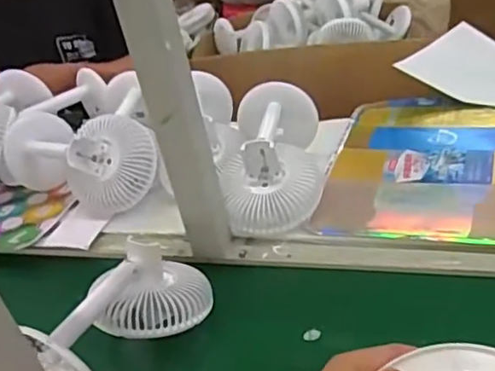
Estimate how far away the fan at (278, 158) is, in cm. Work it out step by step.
Edge pixels: (271, 82), (271, 234)
Physical size ≈ 20.0 cm
Apparent size = 234 - 82 = 152 px
Focal length ≈ 620 px
Distance from the camera = focal length × physical size / apparent size = 620 × 20.0 / 152 = 81.6 cm
